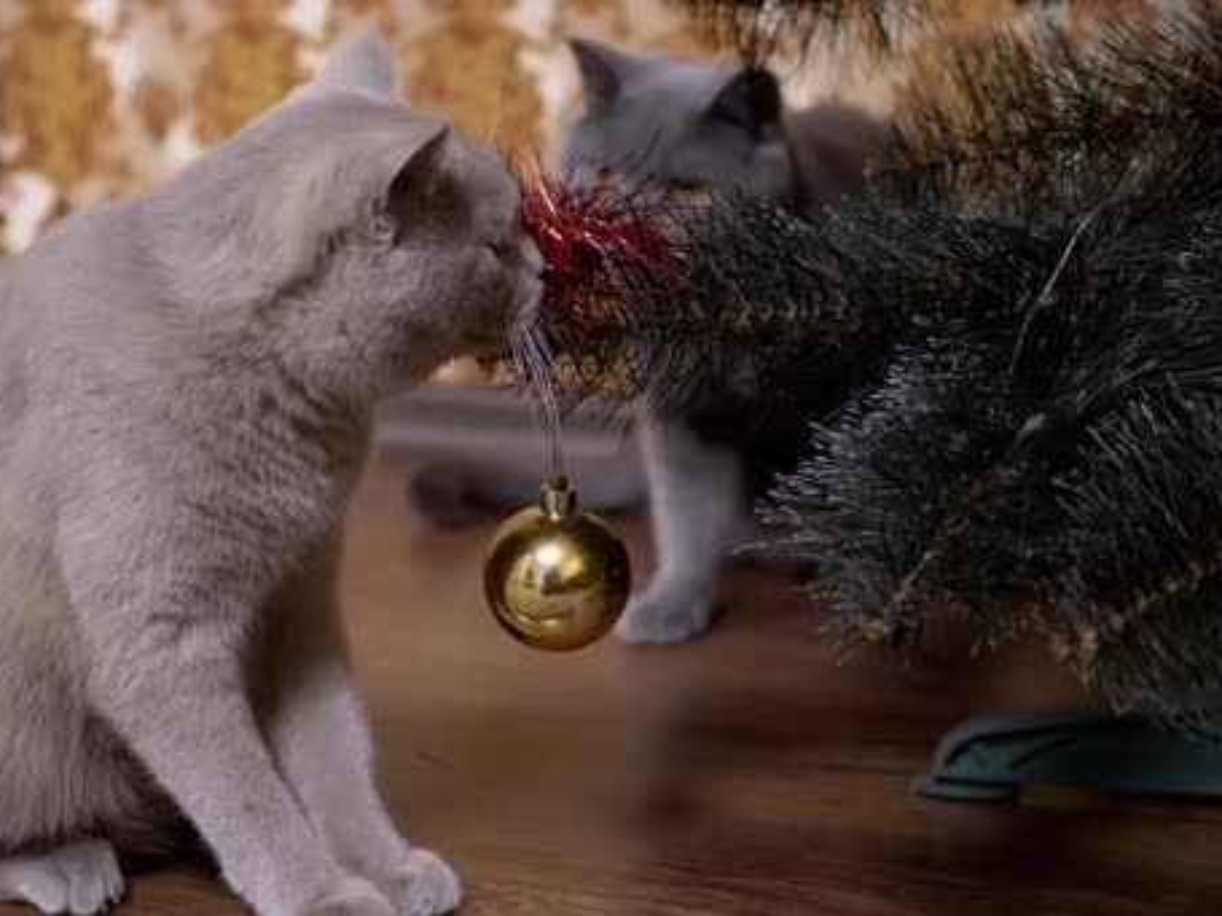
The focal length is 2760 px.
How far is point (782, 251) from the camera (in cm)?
107.0
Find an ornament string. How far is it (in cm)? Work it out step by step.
Position in the image: (541, 385)
Edge pixels: (525, 321), (559, 476)
Span in pixels = sqrt((559 - 525)^2 + (476 - 321)^2) = 159 px
True span: about 6.5 cm
Distance = focal length * true span / span in pixels = 2760 * 6.5 / 159 = 112.8 cm
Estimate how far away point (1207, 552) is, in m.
0.937
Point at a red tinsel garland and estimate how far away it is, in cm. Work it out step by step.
Position in the image: (594, 251)
Edge pixels: (525, 167), (629, 294)
Span in pixels = sqrt((629 - 525)^2 + (294 - 167)^2) = 164 px
True span: about 6.6 cm
Distance = focal length * true span / span in pixels = 2760 * 6.6 / 164 = 111.1 cm
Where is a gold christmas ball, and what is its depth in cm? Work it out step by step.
Position in the image: (557, 573)
Edge pixels: (549, 484), (565, 648)
Span in pixels = sqrt((565 - 549)^2 + (648 - 484)^2) = 165 px
True span: about 6.9 cm
Distance = focal length * true span / span in pixels = 2760 * 6.9 / 165 = 115.4 cm
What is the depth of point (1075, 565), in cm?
95.5
